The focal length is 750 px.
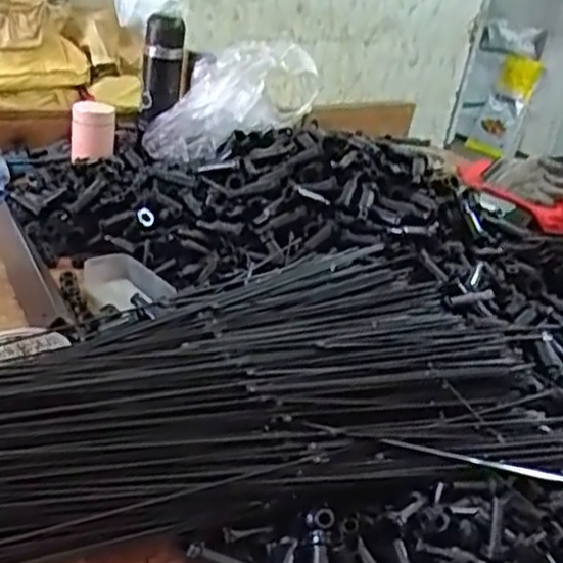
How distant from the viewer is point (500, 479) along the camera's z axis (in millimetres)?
557

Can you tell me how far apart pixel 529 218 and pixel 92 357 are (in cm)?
85.9

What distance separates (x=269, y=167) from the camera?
951 mm

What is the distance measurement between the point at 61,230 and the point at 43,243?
1.12 inches

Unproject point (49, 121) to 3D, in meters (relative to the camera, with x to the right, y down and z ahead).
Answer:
(-0.369, -0.255, 1.192)

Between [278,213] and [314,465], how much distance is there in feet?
1.340

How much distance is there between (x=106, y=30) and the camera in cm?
215.2

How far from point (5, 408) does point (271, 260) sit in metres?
0.381

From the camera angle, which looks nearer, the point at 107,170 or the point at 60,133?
the point at 107,170

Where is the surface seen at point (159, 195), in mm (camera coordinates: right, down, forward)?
(-151, -106, 933)

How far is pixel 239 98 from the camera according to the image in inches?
44.35

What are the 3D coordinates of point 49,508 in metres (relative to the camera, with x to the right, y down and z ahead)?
(-0.152, 0.149, 0.474)

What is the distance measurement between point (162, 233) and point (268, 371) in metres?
0.372

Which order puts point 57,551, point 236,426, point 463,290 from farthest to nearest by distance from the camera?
1. point 463,290
2. point 236,426
3. point 57,551

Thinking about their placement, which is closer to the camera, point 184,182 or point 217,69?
point 184,182

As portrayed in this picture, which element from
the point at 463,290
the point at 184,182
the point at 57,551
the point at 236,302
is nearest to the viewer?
the point at 57,551

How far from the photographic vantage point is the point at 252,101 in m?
1.119

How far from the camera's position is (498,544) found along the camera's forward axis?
50.4 cm

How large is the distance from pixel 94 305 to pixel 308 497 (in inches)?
15.03

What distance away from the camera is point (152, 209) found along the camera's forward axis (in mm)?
924

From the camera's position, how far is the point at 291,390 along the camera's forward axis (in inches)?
22.17

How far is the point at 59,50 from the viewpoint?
208.4 cm

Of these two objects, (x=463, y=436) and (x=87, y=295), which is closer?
(x=463, y=436)
